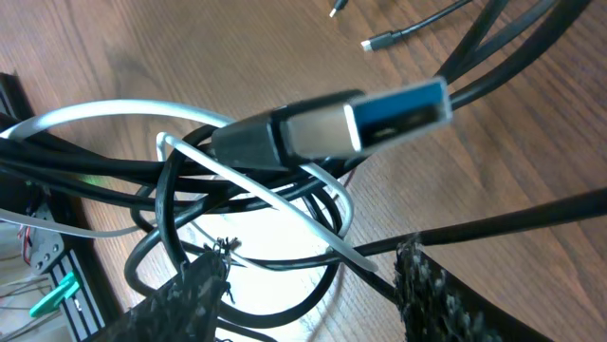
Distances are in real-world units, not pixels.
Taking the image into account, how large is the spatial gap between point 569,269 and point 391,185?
0.419 feet

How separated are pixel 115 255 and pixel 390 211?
1.057 ft

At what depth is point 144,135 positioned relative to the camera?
13.94 inches

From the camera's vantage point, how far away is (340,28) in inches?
10.68

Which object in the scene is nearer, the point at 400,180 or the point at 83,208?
the point at 400,180

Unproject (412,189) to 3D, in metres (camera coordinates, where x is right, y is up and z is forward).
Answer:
(0.088, -0.016, 0.244)

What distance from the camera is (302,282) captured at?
0.274m

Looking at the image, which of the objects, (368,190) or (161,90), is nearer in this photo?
(368,190)

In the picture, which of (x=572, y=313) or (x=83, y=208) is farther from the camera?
(x=83, y=208)

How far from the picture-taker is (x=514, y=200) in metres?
0.218

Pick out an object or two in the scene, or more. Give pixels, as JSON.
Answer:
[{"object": "white cable", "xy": [266, 194]}]

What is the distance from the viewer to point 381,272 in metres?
0.249

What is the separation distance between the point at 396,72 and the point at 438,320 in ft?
0.742

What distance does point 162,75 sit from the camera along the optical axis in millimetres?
347

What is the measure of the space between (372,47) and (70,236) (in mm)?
399

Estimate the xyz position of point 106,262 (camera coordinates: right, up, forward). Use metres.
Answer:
(-0.234, -0.112, 0.369)

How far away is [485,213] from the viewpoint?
22.4cm

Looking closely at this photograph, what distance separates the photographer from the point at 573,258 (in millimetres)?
204
